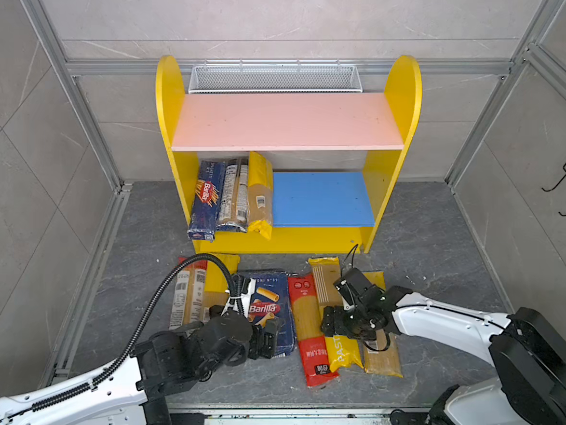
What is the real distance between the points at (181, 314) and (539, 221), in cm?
94.3
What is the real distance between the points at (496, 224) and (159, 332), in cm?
105.6
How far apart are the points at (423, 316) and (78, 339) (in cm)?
81.7
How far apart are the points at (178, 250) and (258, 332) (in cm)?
51.1
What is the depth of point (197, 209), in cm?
91.5
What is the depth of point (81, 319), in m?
0.94
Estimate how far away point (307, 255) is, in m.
1.04
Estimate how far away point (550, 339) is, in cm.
46.1
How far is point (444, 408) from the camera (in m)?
0.64
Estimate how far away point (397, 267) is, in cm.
101.4
